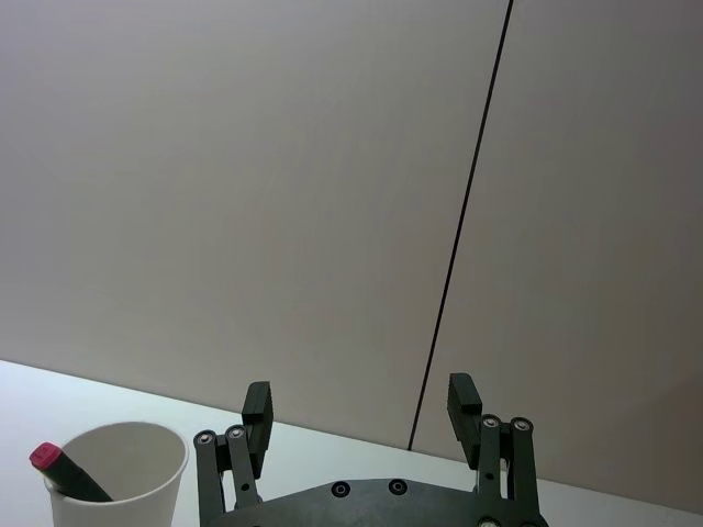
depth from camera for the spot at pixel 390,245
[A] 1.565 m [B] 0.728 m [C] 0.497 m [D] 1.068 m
C
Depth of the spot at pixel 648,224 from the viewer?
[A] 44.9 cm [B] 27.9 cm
A
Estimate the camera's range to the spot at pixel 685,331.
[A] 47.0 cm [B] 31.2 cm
A
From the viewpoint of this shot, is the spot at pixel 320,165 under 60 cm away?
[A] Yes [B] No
A
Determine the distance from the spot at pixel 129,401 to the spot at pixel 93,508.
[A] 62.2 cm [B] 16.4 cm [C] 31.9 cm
C
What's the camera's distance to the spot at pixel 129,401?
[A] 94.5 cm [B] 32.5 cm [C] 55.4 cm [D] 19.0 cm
C
